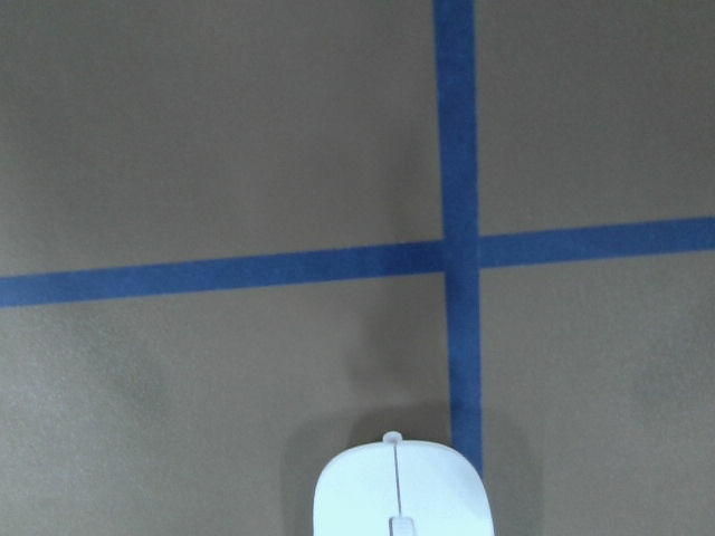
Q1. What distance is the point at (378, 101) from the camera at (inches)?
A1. 5.4 in

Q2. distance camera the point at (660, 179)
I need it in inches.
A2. 5.6 in

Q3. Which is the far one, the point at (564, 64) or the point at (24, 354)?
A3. the point at (24, 354)

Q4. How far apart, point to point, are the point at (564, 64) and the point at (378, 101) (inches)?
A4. 1.9 in

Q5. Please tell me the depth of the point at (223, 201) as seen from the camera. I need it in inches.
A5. 5.8 in

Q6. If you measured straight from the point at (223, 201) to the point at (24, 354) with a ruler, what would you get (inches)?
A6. 3.4 in

